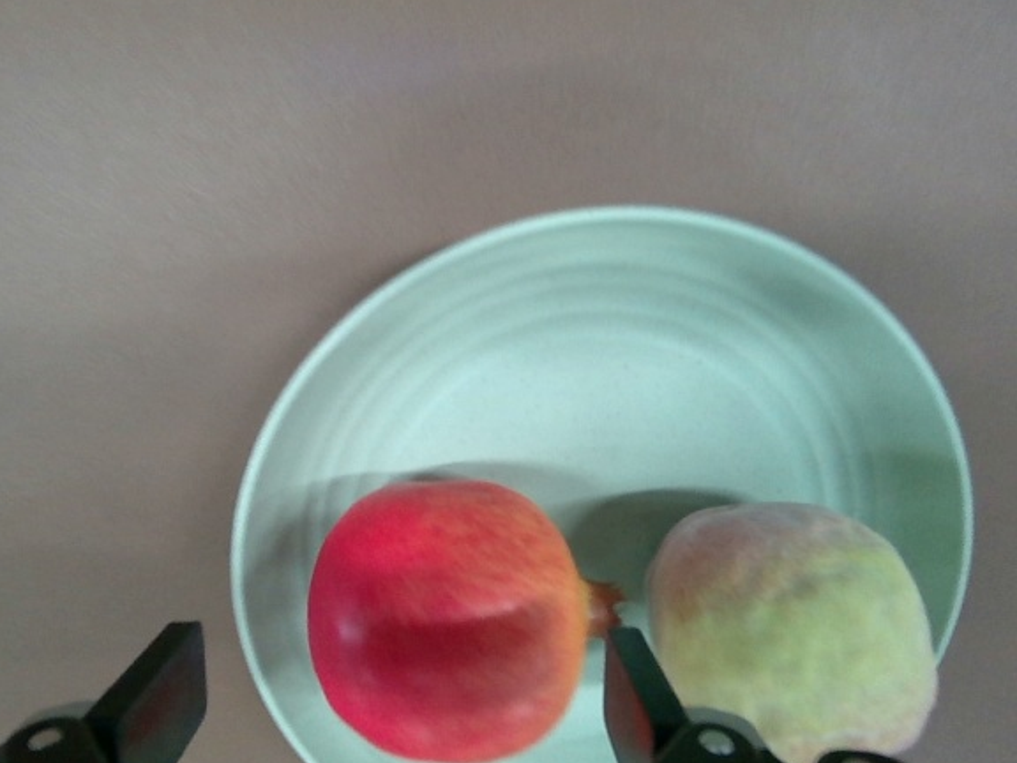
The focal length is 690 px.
**Question:** From the camera's view, is the claim 'the red fruit at pixel column 451, row 620 is not left of the yellow-green fruit at pixel column 797, row 631' mistaken?
**Answer:** yes

**Question:** If columns are counted from the image's right edge, is the yellow-green fruit at pixel column 797, row 631's column number minus the red fruit at pixel column 451, row 620's positive or negative?
**Answer:** negative

